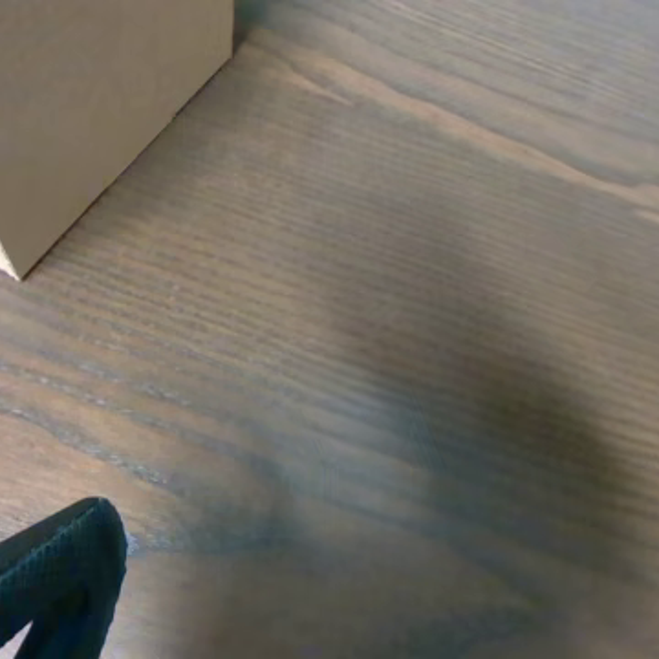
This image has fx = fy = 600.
The along-axis distance from the fingertips to the box @ (0, 99) works out to 0.080 m.
To aim the arm at the box @ (0, 99), jog it 0.098 m left and 0.062 m up.
